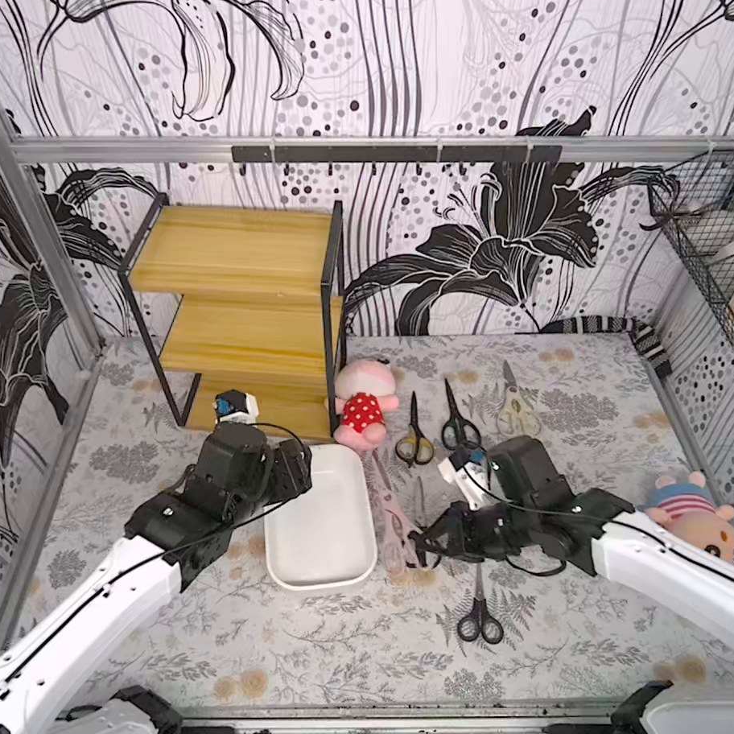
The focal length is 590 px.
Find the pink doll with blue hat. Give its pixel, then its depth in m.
(688, 509), 0.913 m
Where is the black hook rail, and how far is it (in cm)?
(241, 153), 91.9 cm
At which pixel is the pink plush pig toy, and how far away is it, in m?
(364, 390), 1.075 m
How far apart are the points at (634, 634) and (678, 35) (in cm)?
85.9
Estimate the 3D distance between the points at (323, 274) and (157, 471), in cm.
48.7
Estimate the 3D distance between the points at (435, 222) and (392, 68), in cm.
28.5
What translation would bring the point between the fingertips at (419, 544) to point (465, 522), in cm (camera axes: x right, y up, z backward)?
4.6, 4.9, 8.4
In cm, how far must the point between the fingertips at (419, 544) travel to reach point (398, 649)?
16.4
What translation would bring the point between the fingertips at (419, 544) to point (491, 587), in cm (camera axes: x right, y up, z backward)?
12.1, -8.8, -8.8
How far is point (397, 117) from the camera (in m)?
0.93
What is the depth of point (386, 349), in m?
1.23
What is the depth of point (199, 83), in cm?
87.8
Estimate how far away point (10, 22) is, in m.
0.81
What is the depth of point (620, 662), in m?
0.83
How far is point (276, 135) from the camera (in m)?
0.94
